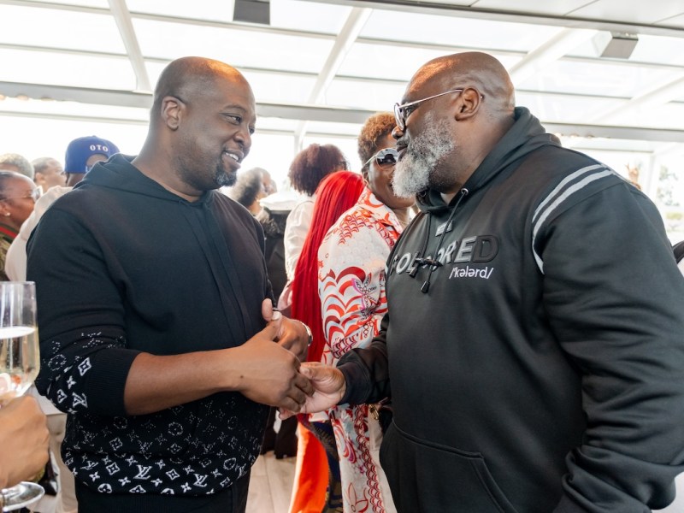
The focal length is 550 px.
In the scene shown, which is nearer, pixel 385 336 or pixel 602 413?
pixel 602 413

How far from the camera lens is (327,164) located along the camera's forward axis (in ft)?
10.7

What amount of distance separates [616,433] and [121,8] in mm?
5060

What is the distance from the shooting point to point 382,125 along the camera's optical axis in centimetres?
247

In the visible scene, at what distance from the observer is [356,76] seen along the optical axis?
6254 millimetres

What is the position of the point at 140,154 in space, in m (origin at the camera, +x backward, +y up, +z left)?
(-1.62, 0.30, 0.60)

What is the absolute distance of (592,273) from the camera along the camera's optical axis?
1.07 m

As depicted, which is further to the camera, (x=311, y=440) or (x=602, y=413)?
(x=311, y=440)

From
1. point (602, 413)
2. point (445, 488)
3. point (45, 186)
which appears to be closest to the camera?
point (602, 413)

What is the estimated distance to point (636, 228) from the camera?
3.50 ft

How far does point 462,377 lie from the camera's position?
1.28m

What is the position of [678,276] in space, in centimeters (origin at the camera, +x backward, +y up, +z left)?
(-105, -4, -65)

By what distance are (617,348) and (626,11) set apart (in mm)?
3686

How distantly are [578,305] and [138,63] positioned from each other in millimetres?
5671

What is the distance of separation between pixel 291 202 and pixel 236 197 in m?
1.02

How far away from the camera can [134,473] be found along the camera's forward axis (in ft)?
4.39

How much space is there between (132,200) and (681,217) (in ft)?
26.8

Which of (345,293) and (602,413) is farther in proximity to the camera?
(345,293)

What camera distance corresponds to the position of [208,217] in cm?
162

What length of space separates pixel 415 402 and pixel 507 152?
2.22 feet

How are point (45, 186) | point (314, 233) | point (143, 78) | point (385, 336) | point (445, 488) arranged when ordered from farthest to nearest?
point (143, 78) > point (45, 186) > point (314, 233) > point (385, 336) > point (445, 488)

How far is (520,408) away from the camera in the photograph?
1205 mm

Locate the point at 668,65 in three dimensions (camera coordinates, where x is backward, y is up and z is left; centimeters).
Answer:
(-600, 210, -359)
